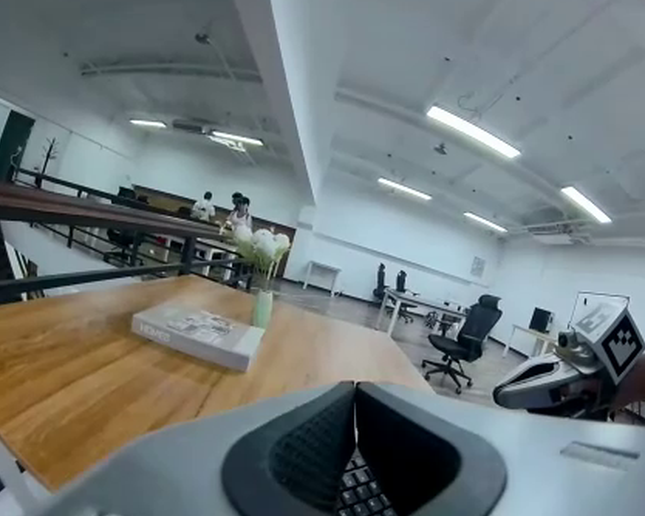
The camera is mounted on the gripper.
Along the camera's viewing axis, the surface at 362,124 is 150.2 inches out.
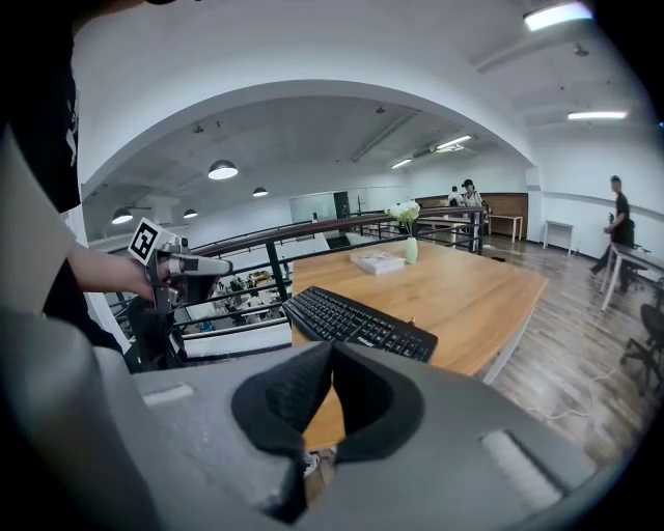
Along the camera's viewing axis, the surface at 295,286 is 26.5 inches out.
